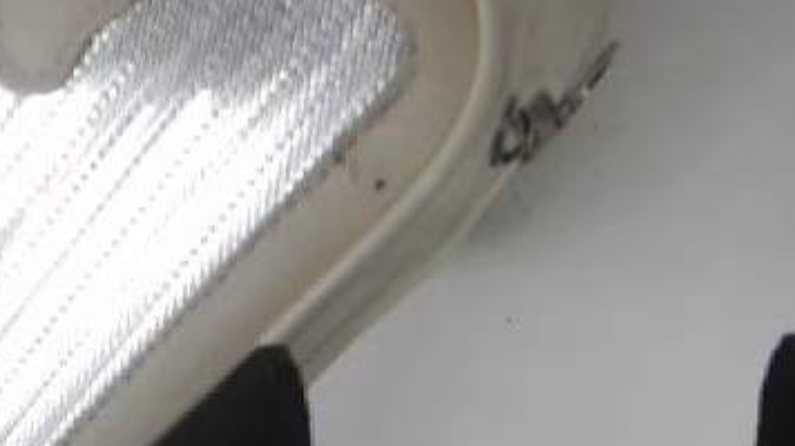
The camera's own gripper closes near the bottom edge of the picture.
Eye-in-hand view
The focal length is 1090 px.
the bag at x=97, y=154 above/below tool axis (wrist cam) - 0.8 cm up
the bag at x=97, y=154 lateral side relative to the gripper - Left
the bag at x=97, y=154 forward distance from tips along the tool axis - 6.5 cm
